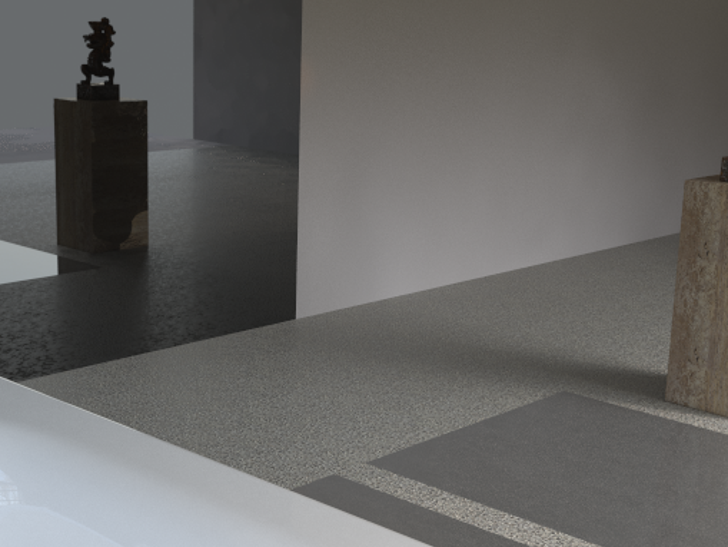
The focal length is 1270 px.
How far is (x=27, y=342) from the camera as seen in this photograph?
3.95 meters

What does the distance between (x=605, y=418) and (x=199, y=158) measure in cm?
163

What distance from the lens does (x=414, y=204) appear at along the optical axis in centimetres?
524

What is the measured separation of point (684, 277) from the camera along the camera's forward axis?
12.7 feet

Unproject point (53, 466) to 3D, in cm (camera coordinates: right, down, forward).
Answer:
(-47, 29, 193)

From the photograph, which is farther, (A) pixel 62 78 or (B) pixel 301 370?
(B) pixel 301 370

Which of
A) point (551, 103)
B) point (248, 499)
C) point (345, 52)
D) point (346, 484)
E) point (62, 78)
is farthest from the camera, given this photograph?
point (551, 103)

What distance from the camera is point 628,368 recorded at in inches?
170

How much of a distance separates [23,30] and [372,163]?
1650mm

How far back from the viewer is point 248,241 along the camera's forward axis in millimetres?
4577

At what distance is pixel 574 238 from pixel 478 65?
47.1 inches

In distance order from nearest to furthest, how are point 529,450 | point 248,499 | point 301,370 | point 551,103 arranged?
1. point 248,499
2. point 529,450
3. point 301,370
4. point 551,103

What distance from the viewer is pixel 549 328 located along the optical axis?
190 inches

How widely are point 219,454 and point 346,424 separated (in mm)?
436

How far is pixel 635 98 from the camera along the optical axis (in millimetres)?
6409

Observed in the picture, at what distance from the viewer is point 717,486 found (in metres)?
3.27

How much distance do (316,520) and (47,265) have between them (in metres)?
2.45

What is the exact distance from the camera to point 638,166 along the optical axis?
6.55 metres

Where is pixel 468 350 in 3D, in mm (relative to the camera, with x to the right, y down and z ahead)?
(369, 271, 4477)

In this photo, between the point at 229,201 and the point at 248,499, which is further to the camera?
the point at 229,201

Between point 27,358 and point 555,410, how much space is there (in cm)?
164

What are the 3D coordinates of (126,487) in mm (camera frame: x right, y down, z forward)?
(-345, 311, 1836)

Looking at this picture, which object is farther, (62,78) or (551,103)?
(551,103)
